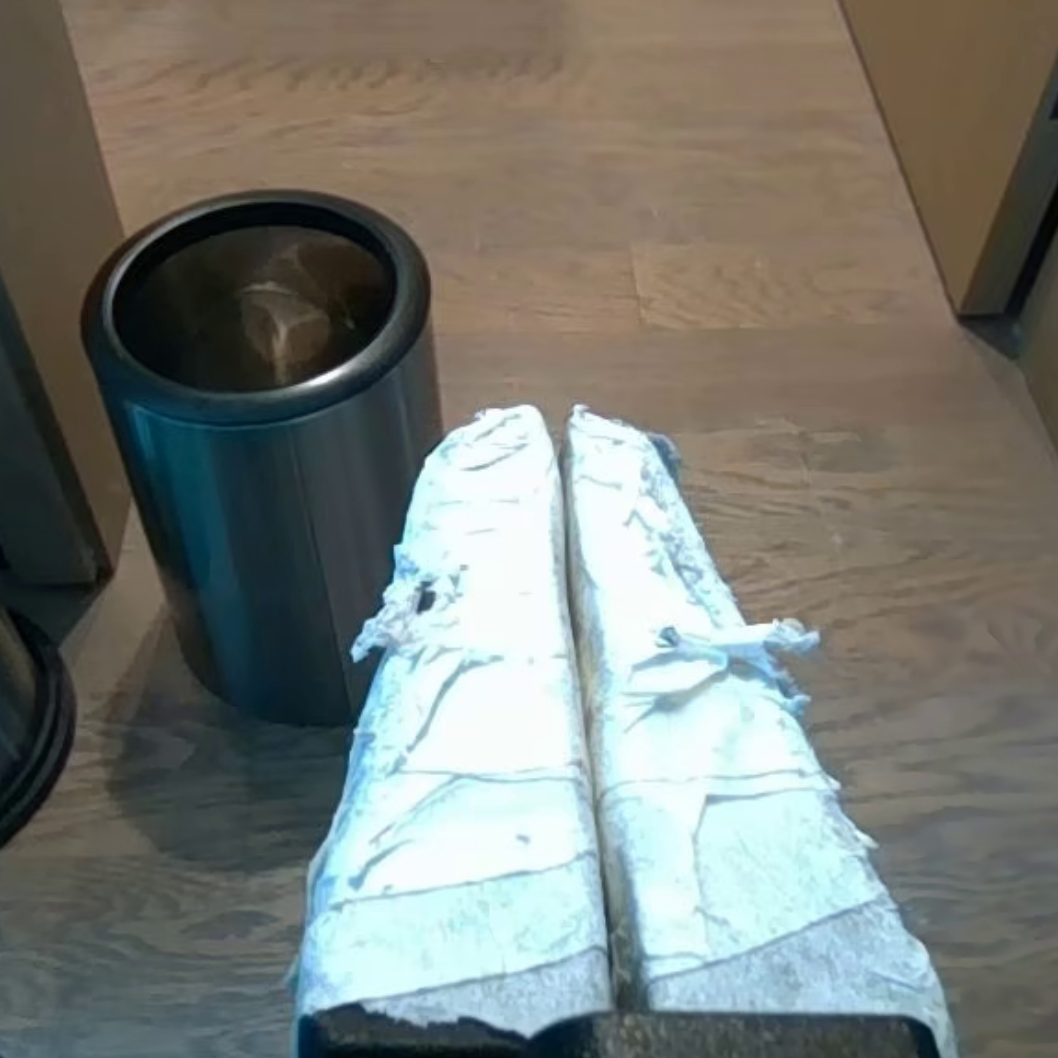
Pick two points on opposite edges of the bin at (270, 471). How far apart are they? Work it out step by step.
Real size ≈ 36.9 cm
Edges: (246, 193), (292, 721)
Apparent size = √((292 − 246)² + (721 − 193)²) = 530 px
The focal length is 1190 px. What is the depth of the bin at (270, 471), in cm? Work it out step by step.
Distance = focal length × real size / apparent size = 1190 × 36.9 / 530 = 82.9 cm
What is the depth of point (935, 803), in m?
0.82
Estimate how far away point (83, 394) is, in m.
0.89
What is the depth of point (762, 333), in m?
1.13
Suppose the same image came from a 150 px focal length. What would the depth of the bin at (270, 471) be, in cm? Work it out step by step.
Distance = focal length × real size / apparent size = 150 × 36.9 / 530 = 10.4 cm
